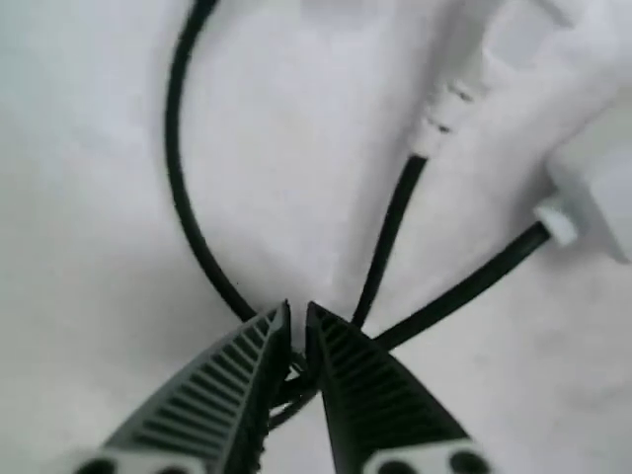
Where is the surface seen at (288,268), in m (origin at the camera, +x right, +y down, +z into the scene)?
(-0.005, 0.010, 0.128)

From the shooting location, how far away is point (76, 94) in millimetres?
105

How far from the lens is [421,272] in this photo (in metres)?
0.124

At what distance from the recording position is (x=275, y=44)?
101mm

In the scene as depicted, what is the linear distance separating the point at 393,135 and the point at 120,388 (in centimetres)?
11.8

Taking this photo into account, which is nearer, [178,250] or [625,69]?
[625,69]

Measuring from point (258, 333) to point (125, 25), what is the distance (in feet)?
0.247

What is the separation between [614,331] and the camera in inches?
4.97

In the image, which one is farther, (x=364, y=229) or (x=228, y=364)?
(x=364, y=229)

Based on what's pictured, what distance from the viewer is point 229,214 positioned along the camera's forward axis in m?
0.120

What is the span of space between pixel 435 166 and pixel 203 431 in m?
0.077

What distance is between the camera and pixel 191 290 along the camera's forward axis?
0.131 m

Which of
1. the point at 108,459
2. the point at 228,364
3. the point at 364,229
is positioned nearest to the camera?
the point at 108,459

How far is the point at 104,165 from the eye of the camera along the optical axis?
0.113 meters

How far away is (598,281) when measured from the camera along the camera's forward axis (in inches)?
4.65

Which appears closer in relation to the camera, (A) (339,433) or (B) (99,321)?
(A) (339,433)

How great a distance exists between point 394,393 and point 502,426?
3.08 inches

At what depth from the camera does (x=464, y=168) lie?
110mm

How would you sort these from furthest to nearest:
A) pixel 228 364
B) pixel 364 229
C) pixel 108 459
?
pixel 364 229
pixel 228 364
pixel 108 459

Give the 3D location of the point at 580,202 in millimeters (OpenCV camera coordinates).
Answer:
(63, -7, 104)

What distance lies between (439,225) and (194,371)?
0.228 ft

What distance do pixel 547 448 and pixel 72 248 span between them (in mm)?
164

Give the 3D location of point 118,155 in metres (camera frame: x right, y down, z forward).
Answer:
(-0.047, -0.019, 0.112)
